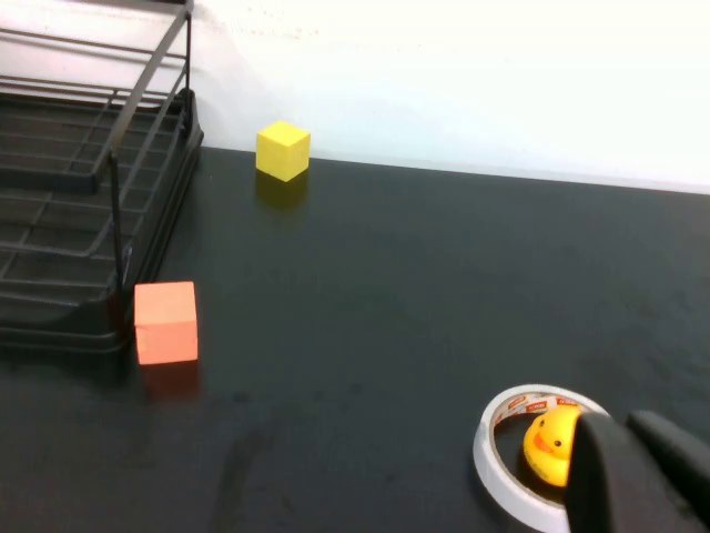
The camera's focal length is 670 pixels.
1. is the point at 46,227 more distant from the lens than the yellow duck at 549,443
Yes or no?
Yes.
